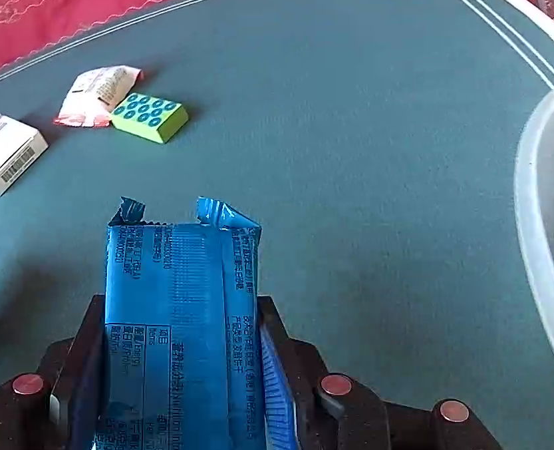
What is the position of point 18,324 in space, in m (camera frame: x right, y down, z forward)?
(-0.149, 0.063, 0.203)

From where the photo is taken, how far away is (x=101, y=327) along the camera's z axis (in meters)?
0.10

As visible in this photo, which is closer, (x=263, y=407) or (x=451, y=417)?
(x=451, y=417)

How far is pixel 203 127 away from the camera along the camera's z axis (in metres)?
0.28

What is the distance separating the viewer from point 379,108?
0.824 feet

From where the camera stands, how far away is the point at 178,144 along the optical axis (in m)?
0.27

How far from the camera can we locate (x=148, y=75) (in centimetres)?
34.4

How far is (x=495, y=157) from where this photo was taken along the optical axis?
20.7cm

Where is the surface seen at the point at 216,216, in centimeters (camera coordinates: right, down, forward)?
(-1.8, -0.3, 12.0)

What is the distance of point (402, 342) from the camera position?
162 mm

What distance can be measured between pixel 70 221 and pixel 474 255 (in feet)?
0.79

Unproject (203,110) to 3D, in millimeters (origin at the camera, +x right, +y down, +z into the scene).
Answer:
(-53, -85, 291)

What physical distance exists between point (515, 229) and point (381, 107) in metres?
0.12

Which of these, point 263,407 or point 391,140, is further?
point 391,140

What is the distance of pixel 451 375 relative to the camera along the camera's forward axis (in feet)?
0.49

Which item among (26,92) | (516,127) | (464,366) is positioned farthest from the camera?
(26,92)

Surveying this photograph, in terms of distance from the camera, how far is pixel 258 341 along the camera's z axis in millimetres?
104

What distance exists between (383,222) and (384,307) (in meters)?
0.04

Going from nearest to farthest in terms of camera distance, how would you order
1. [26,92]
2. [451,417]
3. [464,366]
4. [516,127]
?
[451,417] → [464,366] → [516,127] → [26,92]

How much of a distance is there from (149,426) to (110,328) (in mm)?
27

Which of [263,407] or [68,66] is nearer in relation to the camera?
[263,407]

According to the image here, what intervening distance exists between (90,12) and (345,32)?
44.9 cm

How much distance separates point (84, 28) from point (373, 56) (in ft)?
1.63
